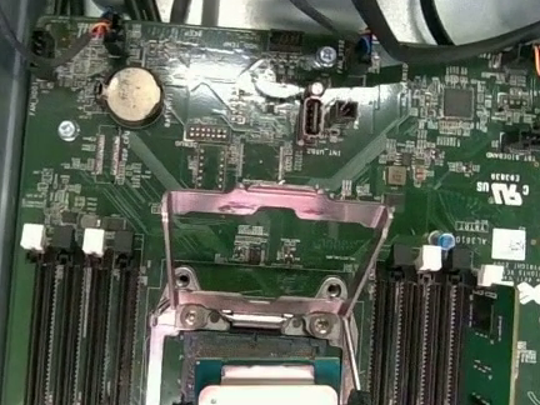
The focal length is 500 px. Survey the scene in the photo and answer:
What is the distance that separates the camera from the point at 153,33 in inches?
7.36

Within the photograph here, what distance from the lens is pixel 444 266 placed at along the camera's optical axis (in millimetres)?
178

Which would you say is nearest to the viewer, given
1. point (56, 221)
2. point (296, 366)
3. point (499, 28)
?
point (296, 366)

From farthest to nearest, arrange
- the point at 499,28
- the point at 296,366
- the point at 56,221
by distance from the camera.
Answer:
the point at 499,28 > the point at 56,221 > the point at 296,366

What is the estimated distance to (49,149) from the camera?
180 millimetres

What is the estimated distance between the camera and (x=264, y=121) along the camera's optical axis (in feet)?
0.618

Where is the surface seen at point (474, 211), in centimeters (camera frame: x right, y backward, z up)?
(7.8, -19.3, -0.4)

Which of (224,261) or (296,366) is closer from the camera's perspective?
(296,366)

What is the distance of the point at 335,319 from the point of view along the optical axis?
0.590ft

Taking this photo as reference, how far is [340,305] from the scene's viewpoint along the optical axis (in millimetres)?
184

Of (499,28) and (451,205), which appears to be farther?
(499,28)

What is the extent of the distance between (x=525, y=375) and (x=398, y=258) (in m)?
0.069

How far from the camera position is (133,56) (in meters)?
0.186

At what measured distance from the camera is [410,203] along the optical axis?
7.54 inches

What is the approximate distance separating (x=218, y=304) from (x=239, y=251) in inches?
0.83

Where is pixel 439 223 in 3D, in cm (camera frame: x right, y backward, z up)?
(6.4, -19.2, -0.8)

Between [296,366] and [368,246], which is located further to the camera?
[368,246]

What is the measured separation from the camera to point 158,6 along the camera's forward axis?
0.667 ft

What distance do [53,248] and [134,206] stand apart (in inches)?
1.27

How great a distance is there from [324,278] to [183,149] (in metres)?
0.071

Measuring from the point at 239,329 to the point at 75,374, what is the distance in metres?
0.064

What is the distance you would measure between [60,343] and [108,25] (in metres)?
0.113

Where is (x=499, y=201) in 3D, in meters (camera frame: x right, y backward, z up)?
(0.087, -0.194, 0.000)
